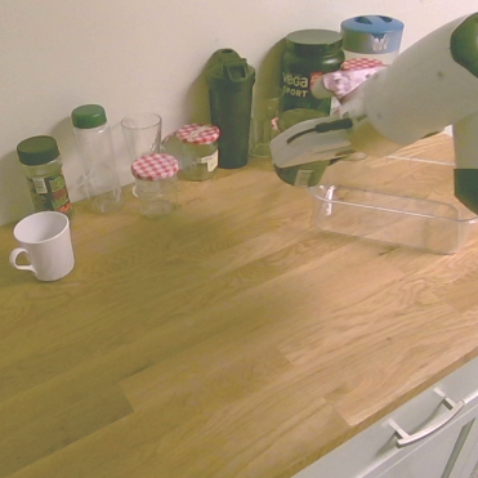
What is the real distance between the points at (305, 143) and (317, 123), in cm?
2.7
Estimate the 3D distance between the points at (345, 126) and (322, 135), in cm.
2.7
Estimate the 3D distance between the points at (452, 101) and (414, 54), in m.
0.059
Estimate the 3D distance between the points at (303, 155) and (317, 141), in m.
0.026
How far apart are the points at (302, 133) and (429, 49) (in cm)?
15.0
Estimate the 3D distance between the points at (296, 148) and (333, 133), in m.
0.044
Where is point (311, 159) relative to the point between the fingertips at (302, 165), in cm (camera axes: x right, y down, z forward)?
-1.8, 1.1, -13.2
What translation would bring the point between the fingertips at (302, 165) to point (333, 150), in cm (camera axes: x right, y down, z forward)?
0.7, 0.2, -14.3
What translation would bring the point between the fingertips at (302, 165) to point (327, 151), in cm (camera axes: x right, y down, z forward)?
0.0, 0.4, -14.6
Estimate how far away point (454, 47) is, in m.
0.439
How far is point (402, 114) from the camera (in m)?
0.506
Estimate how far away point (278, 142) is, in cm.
61.8
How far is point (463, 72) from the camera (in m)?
0.438
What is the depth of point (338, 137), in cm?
58.3
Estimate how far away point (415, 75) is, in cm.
47.3
